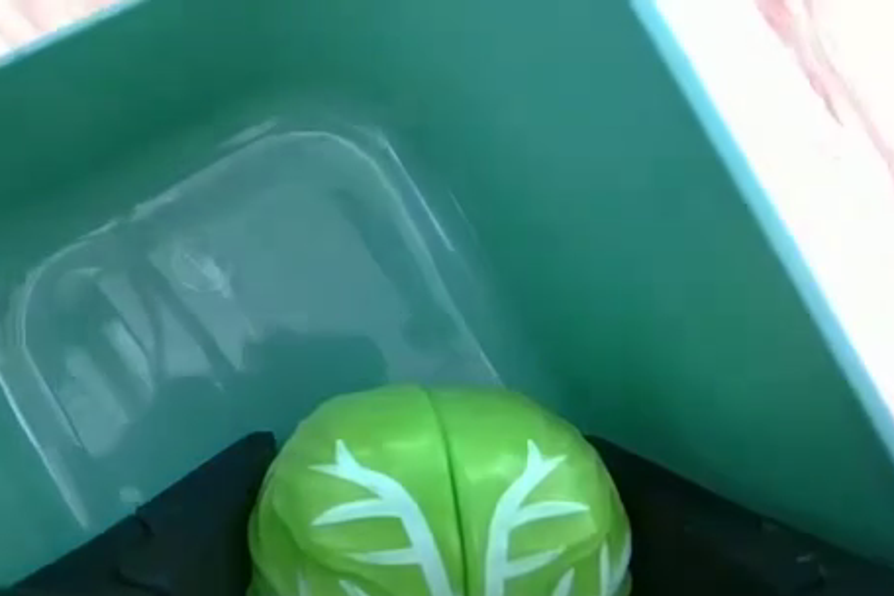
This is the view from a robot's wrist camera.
The light-green ball at (442, 546) is located 3.8 cm from the end effector's fingertips.
